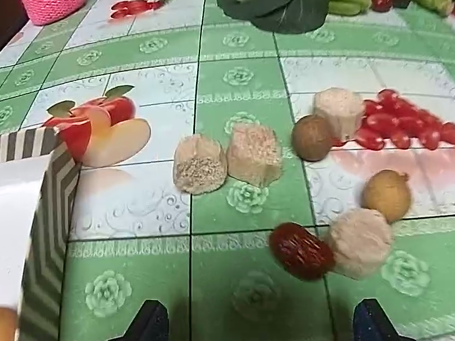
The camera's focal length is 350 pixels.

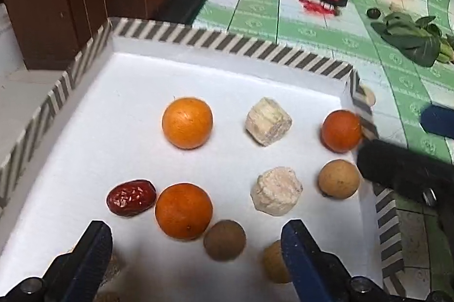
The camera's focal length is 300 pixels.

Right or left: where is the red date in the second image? left
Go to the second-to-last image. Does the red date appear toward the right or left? right
